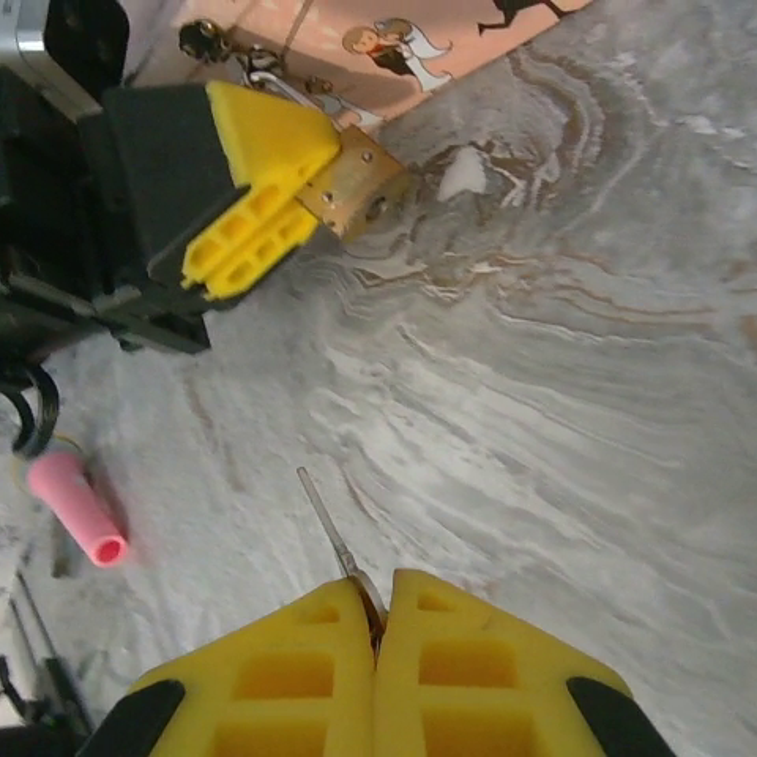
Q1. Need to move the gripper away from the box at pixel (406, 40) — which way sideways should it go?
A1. Left

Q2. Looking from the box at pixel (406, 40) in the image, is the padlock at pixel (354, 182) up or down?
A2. Down

